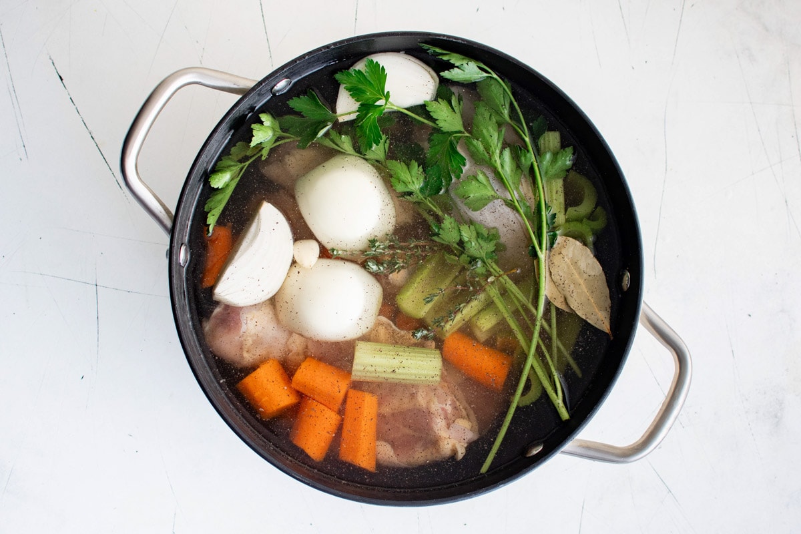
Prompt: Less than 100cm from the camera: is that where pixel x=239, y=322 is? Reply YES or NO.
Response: YES.

